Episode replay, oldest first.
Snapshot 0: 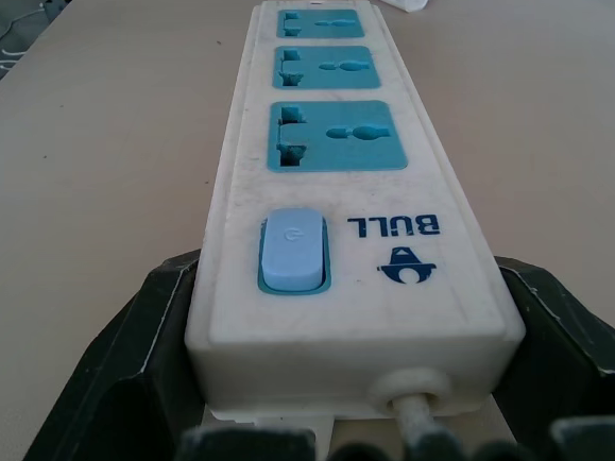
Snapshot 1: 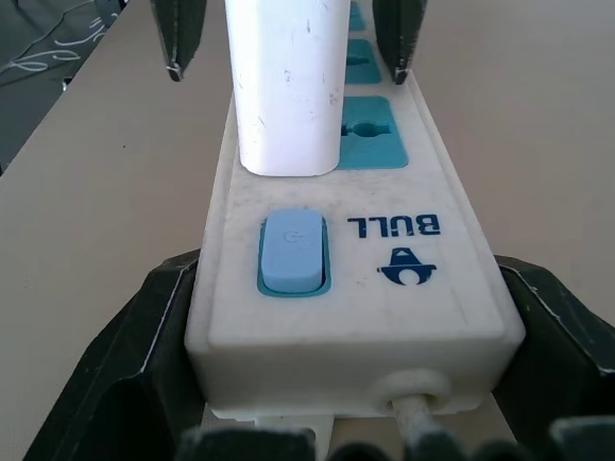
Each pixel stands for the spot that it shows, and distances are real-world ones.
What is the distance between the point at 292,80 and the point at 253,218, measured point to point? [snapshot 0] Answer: 0.067 meters
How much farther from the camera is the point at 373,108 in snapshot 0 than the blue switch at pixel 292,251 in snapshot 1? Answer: 0.041 meters
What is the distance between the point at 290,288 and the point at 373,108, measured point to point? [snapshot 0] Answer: 0.065 meters
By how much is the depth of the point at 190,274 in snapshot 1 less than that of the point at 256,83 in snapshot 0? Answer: 0.047 meters
